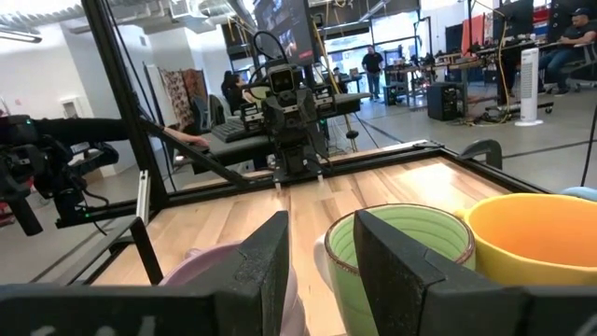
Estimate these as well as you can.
Operator: From this vantage point, how far off is the spot at pixel 576,158? I need it in millimeters.
Robot: 2705
Operator: Estimate, in the real 3D scene, the distance from the spot at pixel 56,193 to the spot at pixel 331,165. I need it in millimeters.
Robot: 705
Operator: How much is the distance from the spot at pixel 395,194 to the spot at pixel 576,158? I need it in millimeters.
Robot: 3150
Operator: the depth at the spot at pixel 395,194? I need it in millimeters.
Robot: 602
